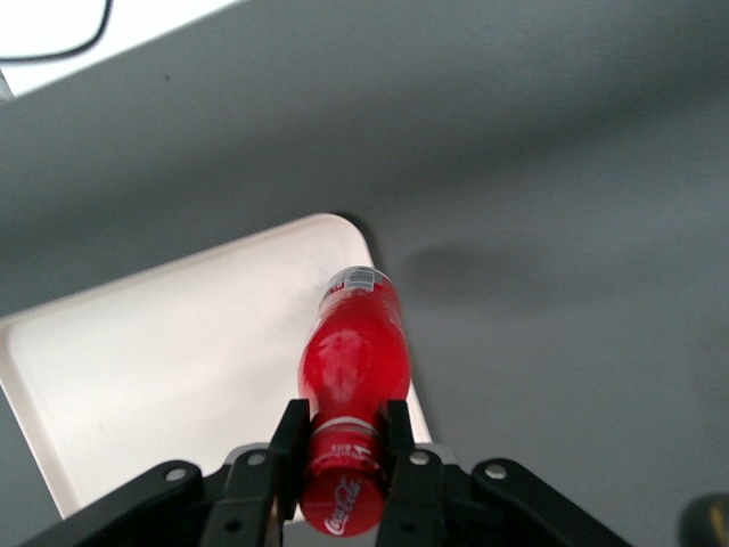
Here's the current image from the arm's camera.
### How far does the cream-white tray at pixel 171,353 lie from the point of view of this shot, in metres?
0.403 m

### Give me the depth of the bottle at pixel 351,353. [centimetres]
17.6 cm

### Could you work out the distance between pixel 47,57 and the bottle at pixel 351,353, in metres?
0.400 m

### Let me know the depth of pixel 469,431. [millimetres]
399 mm

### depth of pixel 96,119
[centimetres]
37.5 cm

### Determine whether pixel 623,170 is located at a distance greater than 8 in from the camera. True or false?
true

